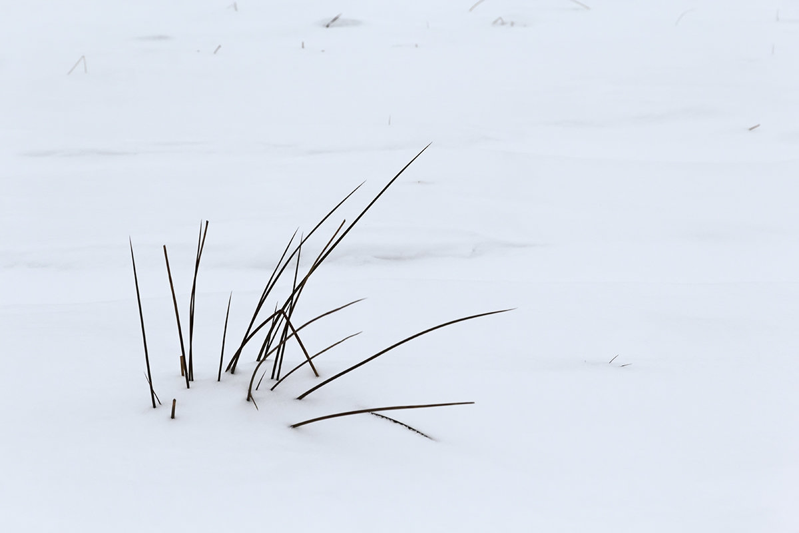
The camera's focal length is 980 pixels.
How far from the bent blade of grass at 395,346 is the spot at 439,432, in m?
~0.107 m.
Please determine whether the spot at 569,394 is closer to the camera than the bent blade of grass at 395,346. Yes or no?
No.
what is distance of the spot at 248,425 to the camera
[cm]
~78.4 cm.
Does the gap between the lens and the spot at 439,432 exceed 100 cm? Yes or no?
No.
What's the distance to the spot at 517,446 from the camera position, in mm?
~800 mm.
